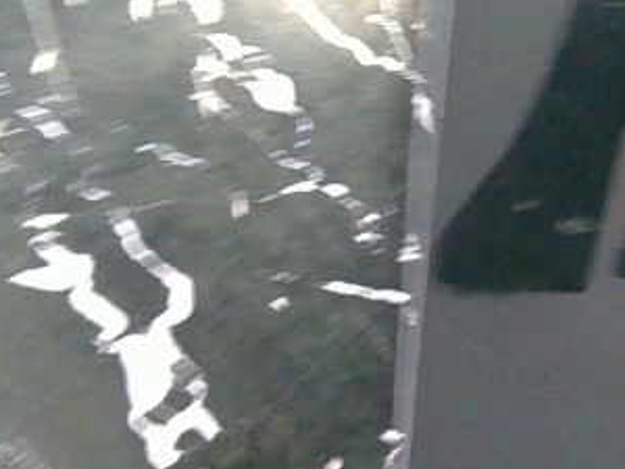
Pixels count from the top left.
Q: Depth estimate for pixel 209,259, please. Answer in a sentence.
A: Measured from the camera, pixel 209,259 is 194 millimetres away.
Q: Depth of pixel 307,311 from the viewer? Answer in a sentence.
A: The camera sees pixel 307,311 at a depth of 195 millimetres.
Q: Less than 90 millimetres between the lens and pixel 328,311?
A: No
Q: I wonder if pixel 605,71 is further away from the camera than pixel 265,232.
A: No
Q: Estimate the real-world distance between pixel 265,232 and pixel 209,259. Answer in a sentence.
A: distance from pixel 265,232 to pixel 209,259 is roughly 13 millimetres
